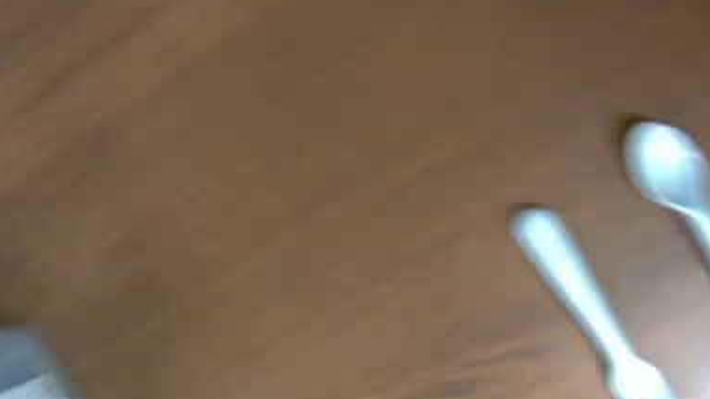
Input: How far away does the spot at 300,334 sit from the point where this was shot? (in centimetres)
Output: 39.1
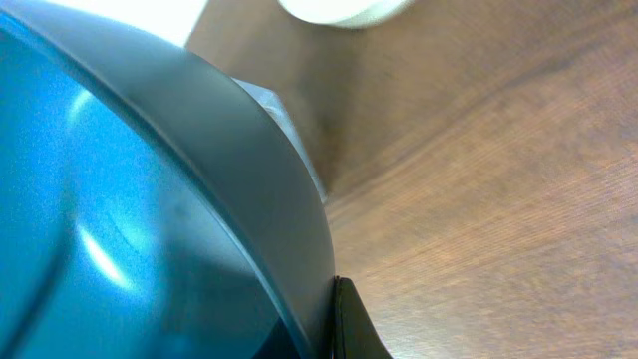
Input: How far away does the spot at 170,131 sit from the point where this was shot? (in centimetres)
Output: 6.2
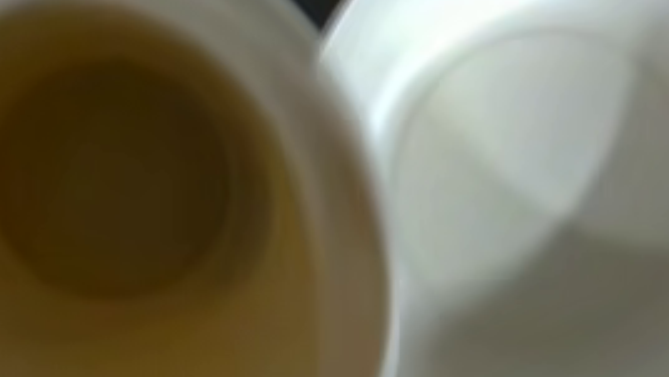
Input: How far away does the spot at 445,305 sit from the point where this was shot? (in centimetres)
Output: 25.4
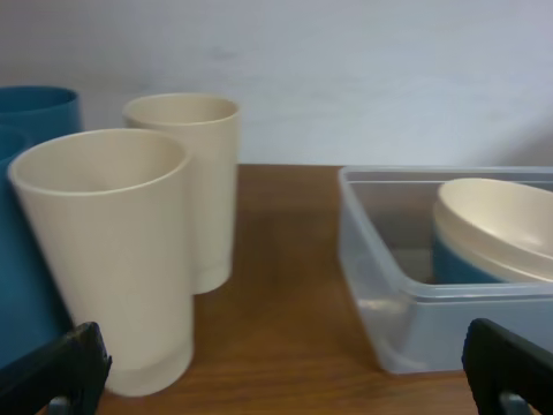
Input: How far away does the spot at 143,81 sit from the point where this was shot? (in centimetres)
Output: 56.0
